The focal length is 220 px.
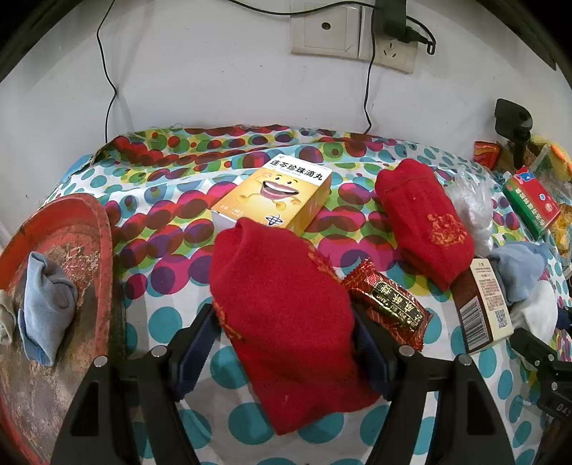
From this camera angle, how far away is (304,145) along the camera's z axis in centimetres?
22.6

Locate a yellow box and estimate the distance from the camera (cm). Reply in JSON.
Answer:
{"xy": [275, 195], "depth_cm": 14.2}

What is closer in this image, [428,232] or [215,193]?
[428,232]

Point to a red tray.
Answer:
(72, 250)

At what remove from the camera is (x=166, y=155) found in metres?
0.246

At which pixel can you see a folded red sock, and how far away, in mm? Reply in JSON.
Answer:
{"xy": [286, 307], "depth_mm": 75}

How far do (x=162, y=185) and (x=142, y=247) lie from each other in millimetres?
71

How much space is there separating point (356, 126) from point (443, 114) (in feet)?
0.524

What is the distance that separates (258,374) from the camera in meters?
0.087

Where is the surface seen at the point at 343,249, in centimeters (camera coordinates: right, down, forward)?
(4.4, 0.2, 15.1)

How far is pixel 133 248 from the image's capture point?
15.2 centimetres

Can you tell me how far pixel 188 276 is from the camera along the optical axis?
0.138 m

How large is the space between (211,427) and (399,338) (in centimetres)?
11.1

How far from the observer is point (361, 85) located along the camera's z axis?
219 mm

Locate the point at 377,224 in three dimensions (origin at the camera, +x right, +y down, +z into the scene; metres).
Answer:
(0.078, -0.018, 0.166)

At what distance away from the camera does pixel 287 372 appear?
79 mm

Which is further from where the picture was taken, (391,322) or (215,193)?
(215,193)

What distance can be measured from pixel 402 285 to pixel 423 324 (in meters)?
0.037

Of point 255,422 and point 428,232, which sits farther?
point 428,232

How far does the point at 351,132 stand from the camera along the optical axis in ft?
0.897

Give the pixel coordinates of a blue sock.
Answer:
(44, 307)

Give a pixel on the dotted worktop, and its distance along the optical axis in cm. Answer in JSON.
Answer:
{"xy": [164, 322], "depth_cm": 11.6}

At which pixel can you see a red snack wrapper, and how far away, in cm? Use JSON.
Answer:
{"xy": [387, 304], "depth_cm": 10.4}
